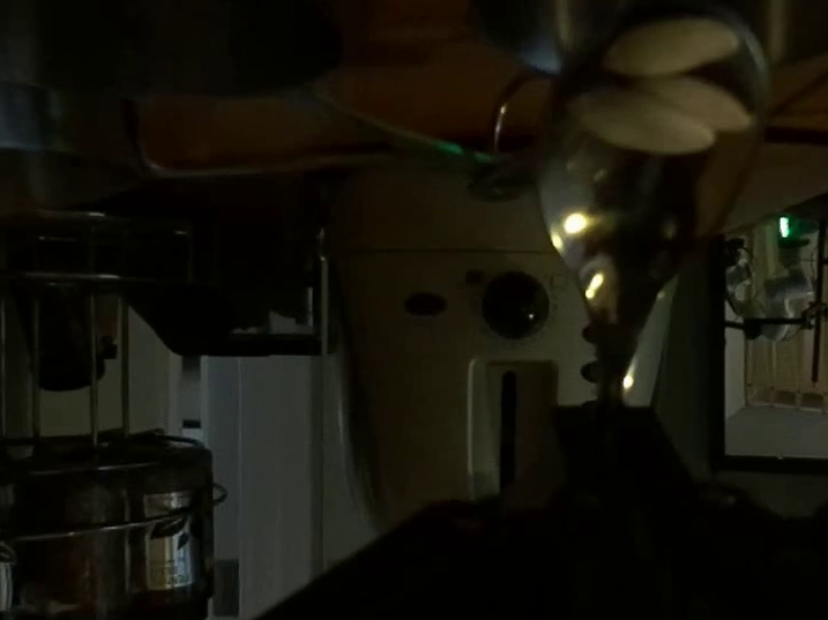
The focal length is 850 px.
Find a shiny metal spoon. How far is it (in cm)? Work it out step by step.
Pixel: (653, 131)
Opposite edges: (540, 146), (715, 231)
Apparent span = √((715 - 540)² + (231 - 146)²) = 195 px
True span ≈ 3.2 cm
Depth = focal length · true span / apparent span = 850 · 3.2 / 195 = 13.9 cm
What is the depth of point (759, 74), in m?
0.13
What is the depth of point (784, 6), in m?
0.12
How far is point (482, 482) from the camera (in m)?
0.34
